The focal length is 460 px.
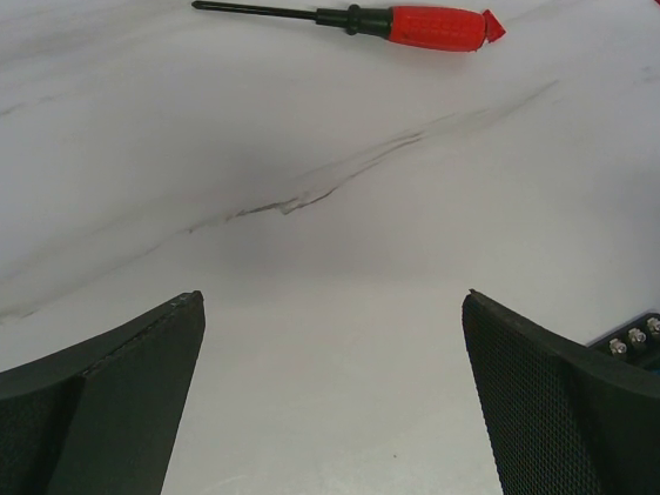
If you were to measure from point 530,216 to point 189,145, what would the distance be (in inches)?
7.82

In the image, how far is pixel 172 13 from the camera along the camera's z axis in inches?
9.75

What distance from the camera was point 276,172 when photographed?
247 mm

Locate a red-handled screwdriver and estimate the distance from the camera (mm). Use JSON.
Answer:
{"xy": [425, 25], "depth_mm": 256}

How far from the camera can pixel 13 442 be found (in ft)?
0.216

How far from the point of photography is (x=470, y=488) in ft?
0.797

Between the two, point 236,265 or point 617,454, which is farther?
point 236,265

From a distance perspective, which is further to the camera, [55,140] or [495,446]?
[55,140]

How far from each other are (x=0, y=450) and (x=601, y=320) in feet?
0.966

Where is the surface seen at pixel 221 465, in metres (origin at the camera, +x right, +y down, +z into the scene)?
(-0.053, 0.105, 0.222)

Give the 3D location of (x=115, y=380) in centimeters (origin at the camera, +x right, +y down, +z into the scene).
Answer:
(-4.4, 2.7, 9.5)

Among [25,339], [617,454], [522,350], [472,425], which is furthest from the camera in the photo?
[472,425]

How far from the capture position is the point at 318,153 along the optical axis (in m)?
0.253

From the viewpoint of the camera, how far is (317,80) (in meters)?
0.258

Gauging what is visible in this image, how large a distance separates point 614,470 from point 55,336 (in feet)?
0.746

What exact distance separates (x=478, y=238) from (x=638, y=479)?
0.209m

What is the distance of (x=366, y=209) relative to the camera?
25.3cm

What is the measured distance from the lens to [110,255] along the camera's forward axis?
0.226 metres
